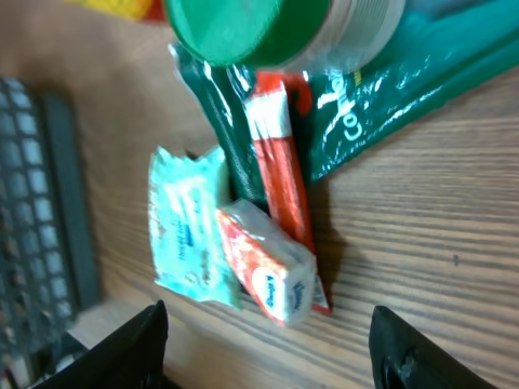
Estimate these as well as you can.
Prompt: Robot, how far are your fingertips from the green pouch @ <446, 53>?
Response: My estimate: 13 cm.

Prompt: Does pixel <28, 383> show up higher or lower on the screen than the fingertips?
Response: Pixel <28, 383> is lower in the photo.

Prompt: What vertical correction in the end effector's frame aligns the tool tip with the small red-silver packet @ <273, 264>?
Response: Move the gripper 4 cm down.

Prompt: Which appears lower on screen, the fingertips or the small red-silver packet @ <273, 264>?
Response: The fingertips are lower in the shot.

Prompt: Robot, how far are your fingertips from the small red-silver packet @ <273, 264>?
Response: My estimate: 10 cm.

